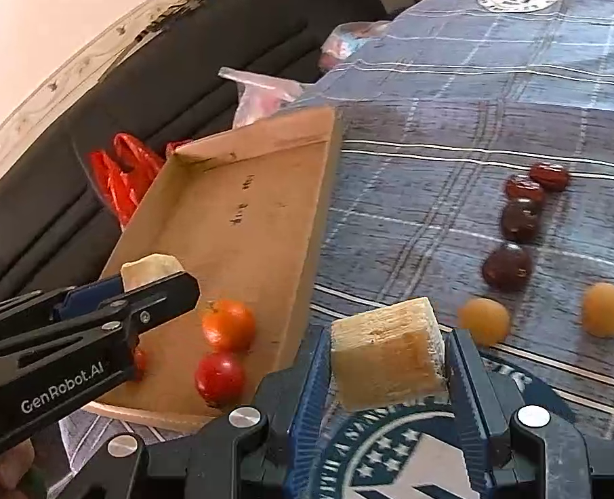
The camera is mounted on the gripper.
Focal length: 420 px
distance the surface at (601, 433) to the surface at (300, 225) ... 26.1 cm.
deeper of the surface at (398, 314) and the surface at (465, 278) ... The surface at (465, 278).
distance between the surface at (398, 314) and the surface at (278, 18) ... 123.6 cm.
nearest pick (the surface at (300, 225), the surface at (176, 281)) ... The surface at (176, 281).
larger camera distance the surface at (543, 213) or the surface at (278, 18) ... The surface at (278, 18).
